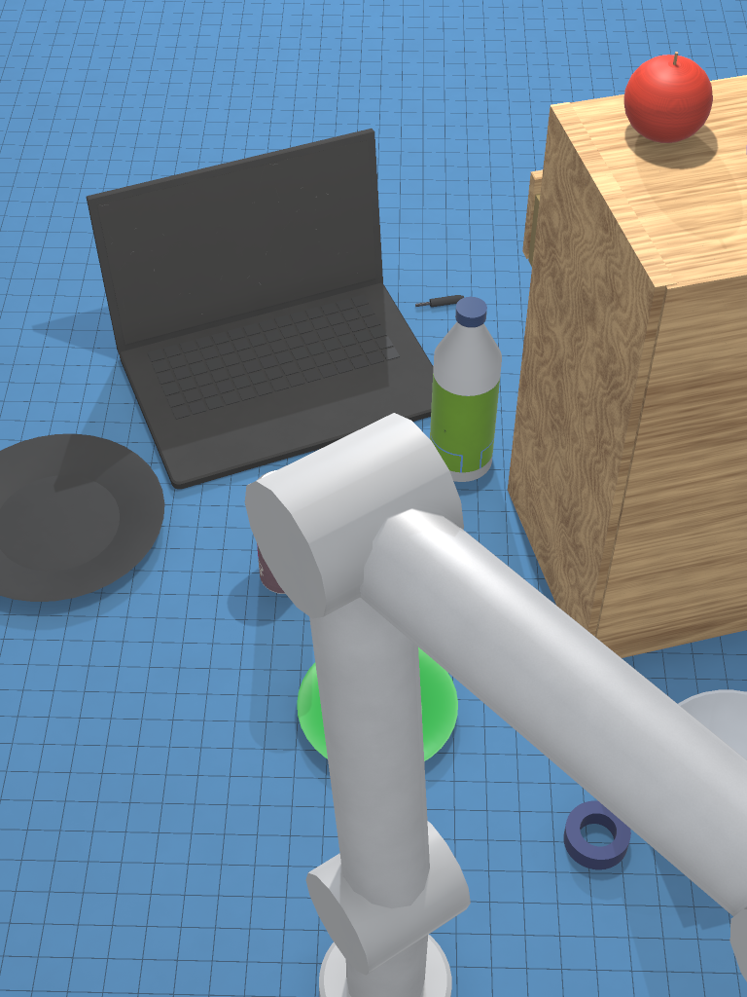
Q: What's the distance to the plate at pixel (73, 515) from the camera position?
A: about 1.55 meters
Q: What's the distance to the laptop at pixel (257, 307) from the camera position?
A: about 1.72 meters
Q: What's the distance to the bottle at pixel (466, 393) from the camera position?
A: about 1.48 meters
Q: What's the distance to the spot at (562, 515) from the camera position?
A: about 1.40 meters
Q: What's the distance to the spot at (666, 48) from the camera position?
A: about 2.11 meters
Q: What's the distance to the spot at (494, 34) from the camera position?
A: about 2.13 meters
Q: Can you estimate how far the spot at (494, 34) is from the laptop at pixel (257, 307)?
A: about 0.67 meters
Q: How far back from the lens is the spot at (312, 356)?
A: about 1.69 meters
